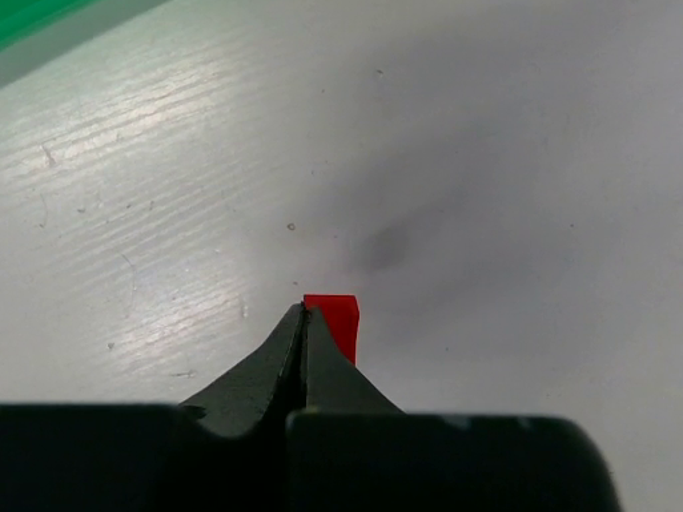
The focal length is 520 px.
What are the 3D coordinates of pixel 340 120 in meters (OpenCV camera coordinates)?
(-0.001, -0.049, 0.188)

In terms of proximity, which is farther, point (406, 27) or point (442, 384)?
point (442, 384)

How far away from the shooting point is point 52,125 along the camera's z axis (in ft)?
0.596

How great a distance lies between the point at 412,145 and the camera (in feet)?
0.632

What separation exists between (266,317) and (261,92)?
8.6 cm

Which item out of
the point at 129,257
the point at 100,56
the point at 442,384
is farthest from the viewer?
the point at 442,384

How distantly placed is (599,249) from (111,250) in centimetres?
19.1

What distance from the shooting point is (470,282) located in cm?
21.0

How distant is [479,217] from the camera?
7.96 inches

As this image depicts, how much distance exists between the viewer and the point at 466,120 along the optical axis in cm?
19.1

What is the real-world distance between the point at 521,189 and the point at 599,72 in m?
0.049

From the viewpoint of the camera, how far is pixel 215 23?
17.6cm

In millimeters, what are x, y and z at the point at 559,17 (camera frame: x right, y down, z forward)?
(77, -84, 183)

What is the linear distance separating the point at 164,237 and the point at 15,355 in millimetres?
81

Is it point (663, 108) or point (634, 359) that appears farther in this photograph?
point (634, 359)

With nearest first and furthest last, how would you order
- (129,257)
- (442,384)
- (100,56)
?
1. (100,56)
2. (129,257)
3. (442,384)

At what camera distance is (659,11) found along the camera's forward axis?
0.185 m

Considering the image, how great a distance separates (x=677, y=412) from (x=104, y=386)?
249 millimetres

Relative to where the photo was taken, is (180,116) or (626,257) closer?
(180,116)

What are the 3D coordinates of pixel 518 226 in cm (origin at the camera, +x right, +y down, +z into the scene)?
(6.9, -1.1, 20.4)

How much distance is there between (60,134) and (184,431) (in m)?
0.180

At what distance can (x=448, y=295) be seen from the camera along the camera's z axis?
21.1cm

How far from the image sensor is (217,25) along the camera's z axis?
17.6 centimetres
